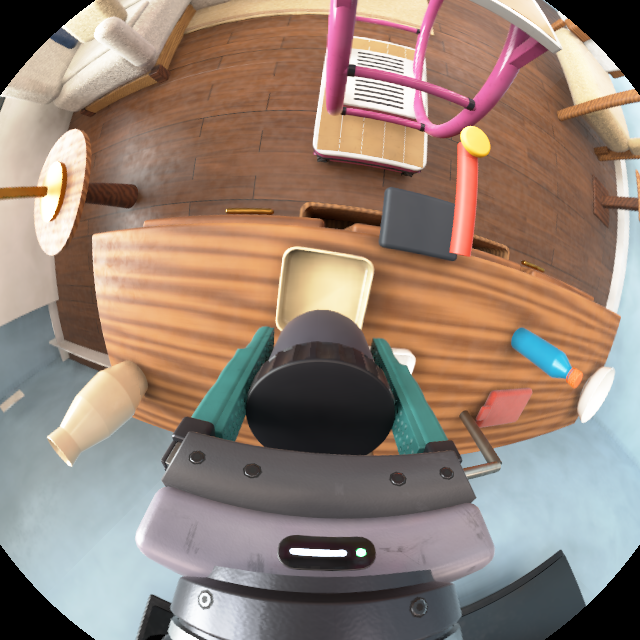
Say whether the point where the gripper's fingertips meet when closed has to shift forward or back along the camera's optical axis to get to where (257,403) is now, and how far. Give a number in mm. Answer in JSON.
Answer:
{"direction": "back", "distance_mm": 73}

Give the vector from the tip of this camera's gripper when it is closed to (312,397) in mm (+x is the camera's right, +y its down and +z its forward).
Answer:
(-5, 15, -75)

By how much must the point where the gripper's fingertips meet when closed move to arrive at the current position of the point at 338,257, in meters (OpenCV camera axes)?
(0.028, -0.117, 0.201)

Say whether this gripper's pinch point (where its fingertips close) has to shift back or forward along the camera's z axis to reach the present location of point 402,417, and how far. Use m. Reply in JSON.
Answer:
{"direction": "back", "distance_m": 0.075}

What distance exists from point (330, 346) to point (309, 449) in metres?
0.053

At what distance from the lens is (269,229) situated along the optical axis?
360 millimetres

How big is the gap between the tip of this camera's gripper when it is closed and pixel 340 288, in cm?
23.1

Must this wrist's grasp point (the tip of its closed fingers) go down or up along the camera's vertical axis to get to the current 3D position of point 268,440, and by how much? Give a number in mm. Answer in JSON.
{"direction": "down", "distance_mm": 42}

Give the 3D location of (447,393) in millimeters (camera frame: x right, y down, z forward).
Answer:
(290, 167, 465)

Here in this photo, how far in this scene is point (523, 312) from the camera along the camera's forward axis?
0.396 metres

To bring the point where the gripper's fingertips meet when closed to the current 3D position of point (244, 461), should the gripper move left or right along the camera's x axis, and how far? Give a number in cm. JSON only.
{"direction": "left", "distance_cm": 2.1}

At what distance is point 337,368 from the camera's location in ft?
0.286

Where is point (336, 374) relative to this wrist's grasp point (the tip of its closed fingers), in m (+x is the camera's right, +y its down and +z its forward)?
(0.004, 0.004, -0.079)

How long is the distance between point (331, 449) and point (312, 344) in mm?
54

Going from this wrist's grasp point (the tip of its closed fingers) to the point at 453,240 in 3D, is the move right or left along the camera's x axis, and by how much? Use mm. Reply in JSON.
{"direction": "right", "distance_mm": 149}

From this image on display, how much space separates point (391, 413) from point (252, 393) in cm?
6.1

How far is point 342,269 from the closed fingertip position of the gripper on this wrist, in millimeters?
233

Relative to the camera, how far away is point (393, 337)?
0.420 metres

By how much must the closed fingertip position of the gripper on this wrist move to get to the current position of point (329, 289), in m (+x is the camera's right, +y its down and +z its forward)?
(0.014, -0.067, 0.220)

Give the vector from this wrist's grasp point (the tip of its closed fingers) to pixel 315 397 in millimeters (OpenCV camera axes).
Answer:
(-4, 15, -75)
